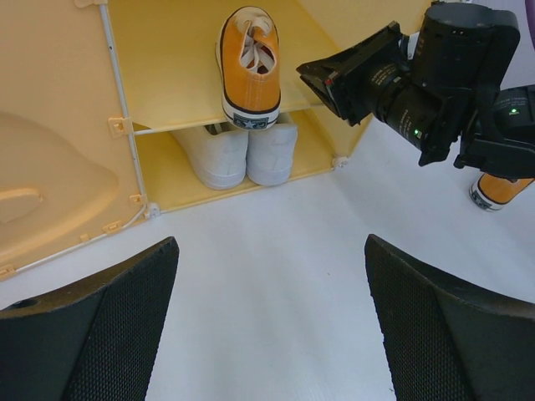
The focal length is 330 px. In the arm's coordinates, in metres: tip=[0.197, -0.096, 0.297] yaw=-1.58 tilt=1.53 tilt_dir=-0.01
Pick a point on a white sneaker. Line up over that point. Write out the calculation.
White sneaker: at (270, 154)
Where the gripper would land: (225, 366)
Gap right in the image ≈ 0.037 m
Gap up in the image ≈ 0.268 m
Image right, in the arm's axes = (cos(yaw), sin(yaw)) = (cos(-1.58), sin(-1.58)) = (-0.009, -1.000)
Image up, in the arm's axes = (-sin(yaw), cos(yaw)) = (1.000, -0.009)
Move = gap right · image right + gap up · image up = 0.037 · (-0.009, -1.000) + 0.268 · (1.000, -0.009) = (0.268, -0.039) m
Goal = tip + move = (0.197, -0.096) + (0.268, -0.039) = (0.465, -0.135) m
Distance to move = √(0.268² + (-0.039)²) = 0.271 m
Already lined up (within 0.02 m)? 0.271 ≥ 0.02, so no
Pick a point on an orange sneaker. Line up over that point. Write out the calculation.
Orange sneaker: at (247, 43)
Where the gripper would land: (225, 366)
Gap right in the image ≈ -0.016 m, ignoring height (the point only appears right of the landing spot because of the viewpoint)
Gap up in the image ≈ 0.286 m
Image right, in the arm's axes = (cos(yaw), sin(yaw)) = (cos(-1.58), sin(-1.58)) = (-0.009, -1.000)
Image up, in the arm's axes = (-sin(yaw), cos(yaw)) = (1.000, -0.009)
Move = gap right · image right + gap up · image up = -0.016 · (-0.009, -1.000) + 0.286 · (1.000, -0.009) = (0.286, 0.013) m
Goal = tip + move = (0.197, -0.096) + (0.286, 0.013) = (0.483, -0.083) m
Distance to move = √(0.286² + 0.013²) = 0.286 m
Already lined up (within 0.02 m)? 0.286 ≥ 0.02, so no
